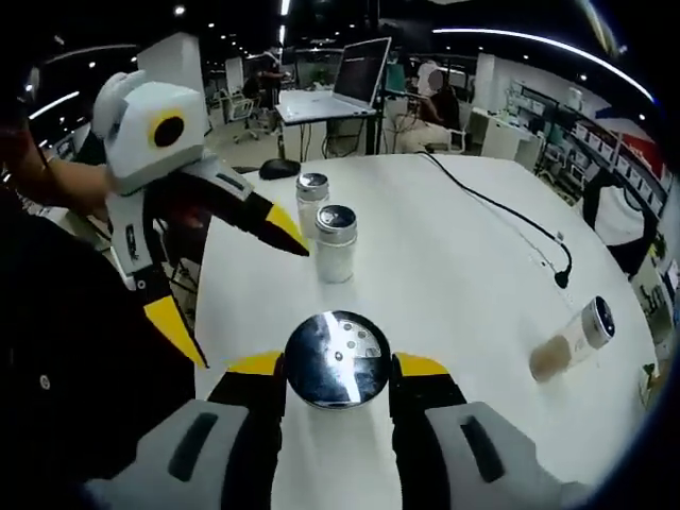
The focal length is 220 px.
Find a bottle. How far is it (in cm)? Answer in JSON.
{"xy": [312, 185], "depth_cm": 28.5}
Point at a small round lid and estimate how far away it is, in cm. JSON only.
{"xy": [338, 356], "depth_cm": 10.3}
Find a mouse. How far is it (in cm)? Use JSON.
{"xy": [274, 169], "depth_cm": 48.0}
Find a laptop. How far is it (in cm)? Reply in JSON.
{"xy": [351, 100], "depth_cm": 62.1}
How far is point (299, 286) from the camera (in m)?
0.281
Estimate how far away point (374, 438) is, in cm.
15.5
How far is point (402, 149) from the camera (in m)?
1.832
